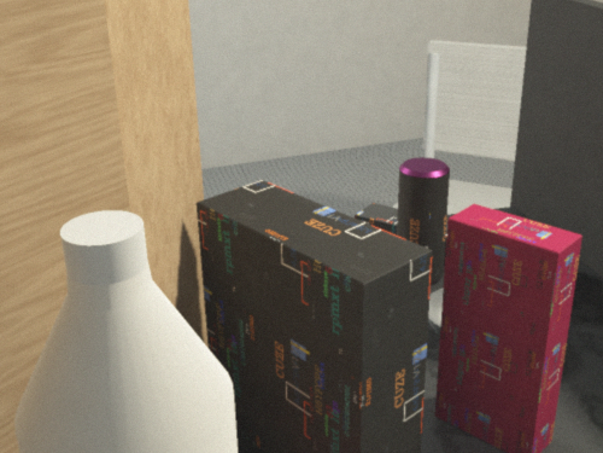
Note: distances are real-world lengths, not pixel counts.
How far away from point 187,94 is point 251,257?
15.1cm

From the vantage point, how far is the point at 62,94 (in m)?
0.358

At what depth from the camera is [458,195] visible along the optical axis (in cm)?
214.0

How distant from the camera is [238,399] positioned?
63.5cm

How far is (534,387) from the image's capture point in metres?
0.584

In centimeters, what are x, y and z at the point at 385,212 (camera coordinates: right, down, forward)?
(10.2, -1.8, 95.9)

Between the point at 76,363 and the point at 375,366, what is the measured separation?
0.264 m

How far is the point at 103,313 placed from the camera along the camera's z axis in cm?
28.3

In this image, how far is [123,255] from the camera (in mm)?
279

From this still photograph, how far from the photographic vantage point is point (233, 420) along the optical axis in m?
0.320

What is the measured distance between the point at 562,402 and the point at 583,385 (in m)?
0.034

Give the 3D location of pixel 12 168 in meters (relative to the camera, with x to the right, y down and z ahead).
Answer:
(-0.128, -0.026, 0.345)

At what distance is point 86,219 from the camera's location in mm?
293

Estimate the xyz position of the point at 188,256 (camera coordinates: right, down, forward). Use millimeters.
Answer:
(-90, 24, 623)

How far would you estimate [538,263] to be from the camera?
54.7cm

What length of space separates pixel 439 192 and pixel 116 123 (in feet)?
1.608
